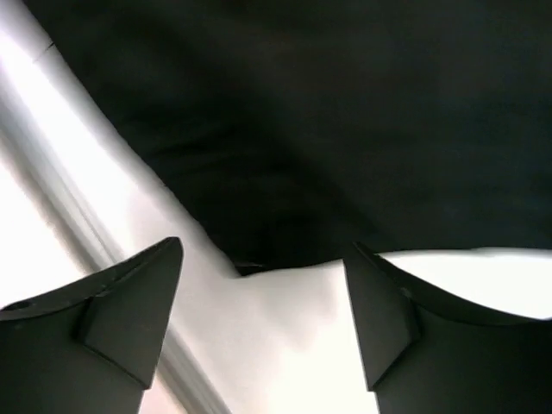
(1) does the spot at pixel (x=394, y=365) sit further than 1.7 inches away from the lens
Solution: Yes
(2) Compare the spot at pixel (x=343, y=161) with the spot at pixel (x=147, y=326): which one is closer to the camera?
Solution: The spot at pixel (x=147, y=326)
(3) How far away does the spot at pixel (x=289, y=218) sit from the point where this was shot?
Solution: 8.4 inches
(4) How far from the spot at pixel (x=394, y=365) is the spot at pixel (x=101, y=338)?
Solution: 3.0 inches
